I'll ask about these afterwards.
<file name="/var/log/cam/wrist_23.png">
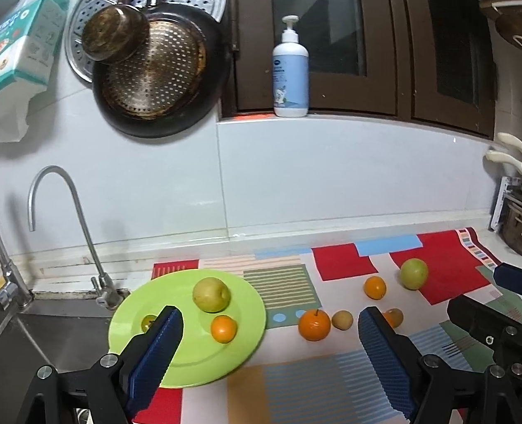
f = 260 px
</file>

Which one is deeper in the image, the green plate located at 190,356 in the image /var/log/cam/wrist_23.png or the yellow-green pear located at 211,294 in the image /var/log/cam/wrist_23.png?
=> the yellow-green pear
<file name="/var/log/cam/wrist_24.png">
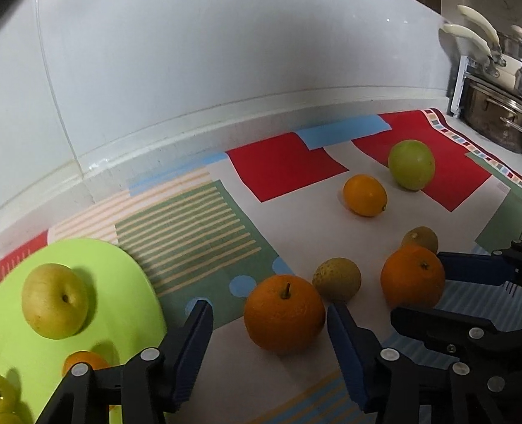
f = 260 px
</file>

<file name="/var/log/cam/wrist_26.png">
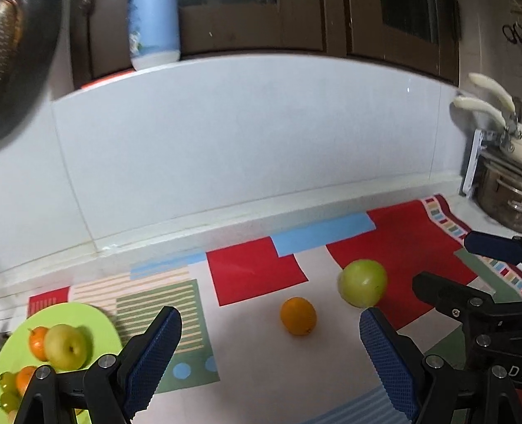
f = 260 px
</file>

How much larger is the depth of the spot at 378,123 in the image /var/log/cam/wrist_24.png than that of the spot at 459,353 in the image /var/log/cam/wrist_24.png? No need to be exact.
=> about 26 cm
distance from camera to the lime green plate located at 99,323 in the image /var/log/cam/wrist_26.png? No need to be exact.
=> about 21 cm
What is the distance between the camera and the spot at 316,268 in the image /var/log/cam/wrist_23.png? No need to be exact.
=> about 42 cm
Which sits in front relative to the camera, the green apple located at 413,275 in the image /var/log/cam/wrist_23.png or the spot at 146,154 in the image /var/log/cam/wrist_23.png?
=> the green apple located at 413,275 in the image /var/log/cam/wrist_23.png
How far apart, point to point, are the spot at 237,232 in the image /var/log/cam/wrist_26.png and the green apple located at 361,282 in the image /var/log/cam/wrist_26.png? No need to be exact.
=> about 17 cm
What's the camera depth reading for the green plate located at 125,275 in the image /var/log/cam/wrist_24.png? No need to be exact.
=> about 14 cm
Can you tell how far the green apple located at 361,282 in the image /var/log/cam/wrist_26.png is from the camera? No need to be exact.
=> about 22 cm
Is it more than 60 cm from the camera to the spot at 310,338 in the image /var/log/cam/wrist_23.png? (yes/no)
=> no
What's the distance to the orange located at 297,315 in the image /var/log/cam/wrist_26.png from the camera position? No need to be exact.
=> about 21 cm
